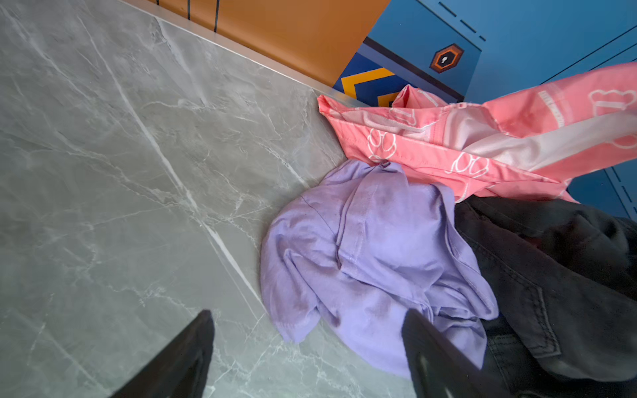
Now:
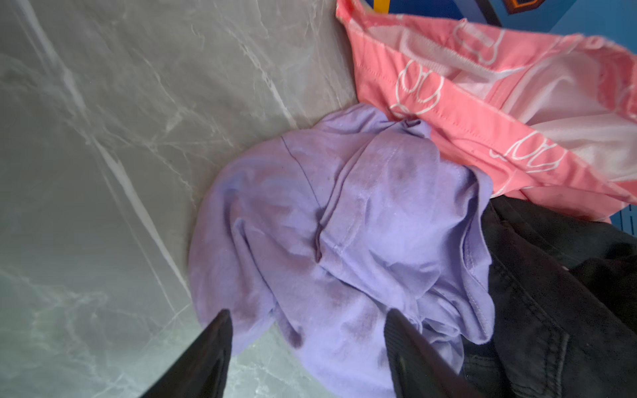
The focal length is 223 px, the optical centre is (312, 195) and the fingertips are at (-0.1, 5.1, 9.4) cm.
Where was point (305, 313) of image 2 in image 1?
[338, 300]
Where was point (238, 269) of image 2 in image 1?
[291, 281]
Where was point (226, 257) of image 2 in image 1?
[283, 275]
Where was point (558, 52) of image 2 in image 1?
[448, 112]
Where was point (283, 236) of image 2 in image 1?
[314, 256]
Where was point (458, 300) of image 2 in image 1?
[461, 286]
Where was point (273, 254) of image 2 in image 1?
[310, 268]
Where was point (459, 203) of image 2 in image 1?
[433, 210]
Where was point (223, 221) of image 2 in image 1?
[277, 253]
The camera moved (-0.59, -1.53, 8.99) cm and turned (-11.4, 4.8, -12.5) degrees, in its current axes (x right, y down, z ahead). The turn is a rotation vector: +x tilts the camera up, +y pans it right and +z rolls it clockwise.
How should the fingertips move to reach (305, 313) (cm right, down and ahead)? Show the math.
In image 1: (338, 300)
Lens distortion: small
Corrected for the turn = (338, 300) rotated by (11.4, -4.8, 12.5) degrees = (301, 251)
Disparity in y = 251 - 313 = -62 px
Pixels from centre = 251 - 195 = 56 px
Depth = (focal length * move down - pixels from centre * move ahead) / disparity = (223 * (-1.53) - 56 * 8.99) / (-62) = (-341.19 - 503.44) / (-62) = -844.63 / (-62) = 13.6 cm
Right of the camera ≈ -0.4 cm
Down from the camera ≈ 6.7 cm
From the fingertips = (right, down, depth) - fingertips = (-0.4, 6.7, 13.6) - (-0.1, 5.1, 9.4) = (-0.3, 1.6, 4.2) cm
Is that point where the fingertips would close? no
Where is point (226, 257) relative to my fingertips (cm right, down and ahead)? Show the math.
In image 1: (283, 275)
Lens distortion: small, but non-square pixels can throw off triangulation
Depth by eye ≈ 13.4 cm
Right of the camera ≈ -5.1 cm
Down from the camera ≈ 3.5 cm
From the fingertips = (right, down, depth) - fingertips = (-5.1, 3.5, 13.4) - (-0.1, 5.1, 9.4) = (-5.0, -1.6, 4.0) cm
Is that point where the fingertips would close? no
